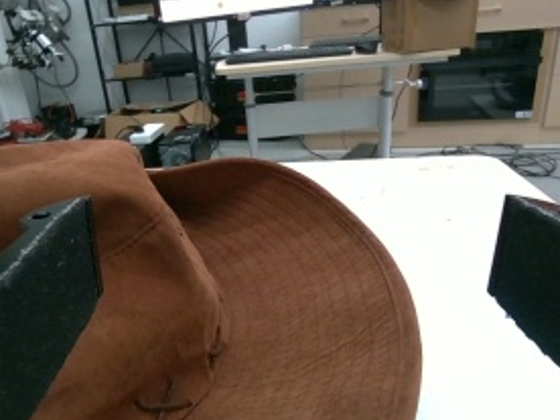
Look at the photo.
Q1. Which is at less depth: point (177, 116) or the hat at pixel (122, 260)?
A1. the hat at pixel (122, 260)

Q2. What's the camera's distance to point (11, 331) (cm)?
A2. 6.2 cm

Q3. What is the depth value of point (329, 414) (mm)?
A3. 157 mm

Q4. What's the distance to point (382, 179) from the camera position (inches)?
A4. 17.2 in

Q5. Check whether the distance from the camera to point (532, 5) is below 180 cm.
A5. no

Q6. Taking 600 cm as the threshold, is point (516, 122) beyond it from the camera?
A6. no

